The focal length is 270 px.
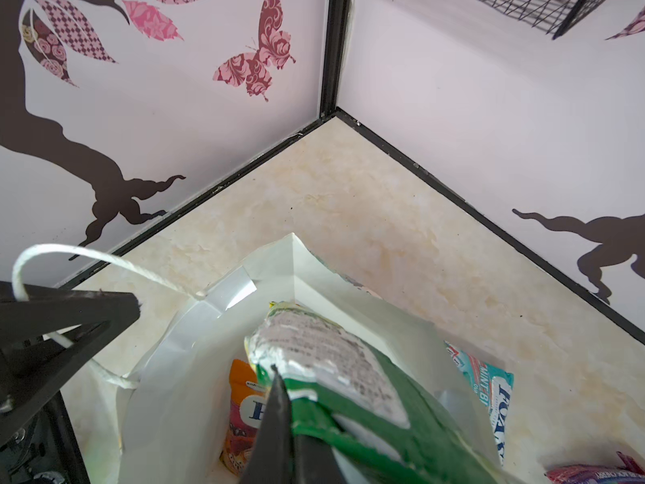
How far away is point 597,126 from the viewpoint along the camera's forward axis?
409mm

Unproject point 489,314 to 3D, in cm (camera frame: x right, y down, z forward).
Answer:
(26.2, 10.7, 47.5)

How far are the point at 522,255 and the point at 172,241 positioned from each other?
0.636m

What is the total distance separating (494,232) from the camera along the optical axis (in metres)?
0.563

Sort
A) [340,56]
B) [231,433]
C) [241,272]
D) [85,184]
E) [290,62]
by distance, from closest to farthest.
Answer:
1. [241,272]
2. [231,433]
3. [85,184]
4. [290,62]
5. [340,56]

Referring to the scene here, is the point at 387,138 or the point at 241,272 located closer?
the point at 241,272

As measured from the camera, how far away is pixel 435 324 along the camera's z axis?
18.08 inches

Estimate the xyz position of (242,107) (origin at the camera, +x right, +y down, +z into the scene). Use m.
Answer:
(-0.166, -0.257, 0.528)

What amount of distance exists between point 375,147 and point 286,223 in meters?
0.275

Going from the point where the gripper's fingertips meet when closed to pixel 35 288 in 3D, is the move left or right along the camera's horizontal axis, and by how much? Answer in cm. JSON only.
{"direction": "left", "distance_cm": 13.7}

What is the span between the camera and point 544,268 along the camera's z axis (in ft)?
1.793

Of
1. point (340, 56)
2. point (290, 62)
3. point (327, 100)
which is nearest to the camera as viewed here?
point (290, 62)

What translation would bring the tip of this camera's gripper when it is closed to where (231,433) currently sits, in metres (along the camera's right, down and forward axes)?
(-0.091, 0.155, 0.208)

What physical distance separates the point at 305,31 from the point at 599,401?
72.8 centimetres

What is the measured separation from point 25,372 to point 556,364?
601 millimetres

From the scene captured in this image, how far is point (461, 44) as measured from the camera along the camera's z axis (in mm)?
450

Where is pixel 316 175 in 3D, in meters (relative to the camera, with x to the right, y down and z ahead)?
(-0.017, -0.134, 0.575)

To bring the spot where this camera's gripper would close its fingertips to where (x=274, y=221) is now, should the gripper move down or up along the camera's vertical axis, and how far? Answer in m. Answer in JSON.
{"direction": "up", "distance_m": 0.085}

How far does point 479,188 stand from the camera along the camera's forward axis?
1.861 feet

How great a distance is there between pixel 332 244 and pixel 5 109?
1.588ft

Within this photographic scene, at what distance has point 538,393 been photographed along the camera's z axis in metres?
0.430

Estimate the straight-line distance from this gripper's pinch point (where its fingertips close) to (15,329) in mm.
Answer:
124

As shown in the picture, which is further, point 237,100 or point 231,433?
point 237,100

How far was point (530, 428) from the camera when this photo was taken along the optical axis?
410mm

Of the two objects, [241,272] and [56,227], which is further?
[56,227]

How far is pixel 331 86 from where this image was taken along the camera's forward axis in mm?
639

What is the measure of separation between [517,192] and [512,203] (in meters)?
0.023
